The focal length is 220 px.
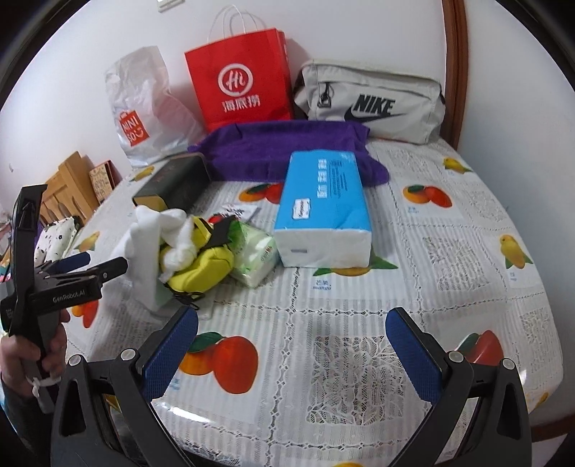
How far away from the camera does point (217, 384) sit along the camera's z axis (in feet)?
0.503

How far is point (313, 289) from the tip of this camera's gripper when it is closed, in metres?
0.081

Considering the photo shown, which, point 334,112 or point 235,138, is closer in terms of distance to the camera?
point 334,112

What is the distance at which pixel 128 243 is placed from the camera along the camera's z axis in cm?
18.1

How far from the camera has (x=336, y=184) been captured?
0.718 feet

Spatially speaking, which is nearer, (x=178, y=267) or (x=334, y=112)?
(x=178, y=267)

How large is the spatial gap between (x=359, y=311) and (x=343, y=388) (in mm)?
70

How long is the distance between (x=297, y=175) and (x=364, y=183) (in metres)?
0.122

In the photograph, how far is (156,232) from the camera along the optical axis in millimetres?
195

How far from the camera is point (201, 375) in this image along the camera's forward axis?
0.158m

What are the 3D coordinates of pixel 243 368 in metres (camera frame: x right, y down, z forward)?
(-0.041, 0.104, 0.162)

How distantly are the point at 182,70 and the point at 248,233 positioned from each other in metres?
0.613

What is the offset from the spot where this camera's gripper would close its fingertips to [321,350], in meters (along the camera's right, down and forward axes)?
(0.023, 0.051, 0.038)

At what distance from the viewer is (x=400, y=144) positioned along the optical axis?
1.346 ft

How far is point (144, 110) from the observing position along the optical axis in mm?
361

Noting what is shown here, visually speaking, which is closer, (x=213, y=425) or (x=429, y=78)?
(x=213, y=425)

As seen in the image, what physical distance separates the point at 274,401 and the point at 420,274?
184 mm

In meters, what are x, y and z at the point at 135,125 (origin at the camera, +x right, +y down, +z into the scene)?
(-0.385, -0.293, 0.384)

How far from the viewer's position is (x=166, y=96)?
0.388m

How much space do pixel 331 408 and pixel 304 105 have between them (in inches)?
22.07

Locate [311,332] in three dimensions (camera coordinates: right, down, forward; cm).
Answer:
(1.6, 7.6, 17.9)

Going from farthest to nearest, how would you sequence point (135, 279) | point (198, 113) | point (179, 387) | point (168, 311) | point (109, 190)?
point (109, 190)
point (198, 113)
point (168, 311)
point (135, 279)
point (179, 387)

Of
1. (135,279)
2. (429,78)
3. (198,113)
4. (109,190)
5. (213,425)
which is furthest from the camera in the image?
(109,190)

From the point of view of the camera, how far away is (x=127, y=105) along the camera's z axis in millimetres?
341

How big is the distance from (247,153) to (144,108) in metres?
0.293

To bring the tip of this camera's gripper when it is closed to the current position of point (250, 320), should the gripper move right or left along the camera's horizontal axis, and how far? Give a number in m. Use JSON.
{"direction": "left", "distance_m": 0.039}

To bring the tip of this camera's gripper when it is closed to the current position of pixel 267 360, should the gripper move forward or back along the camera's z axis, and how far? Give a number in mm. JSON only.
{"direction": "forward", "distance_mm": 37}
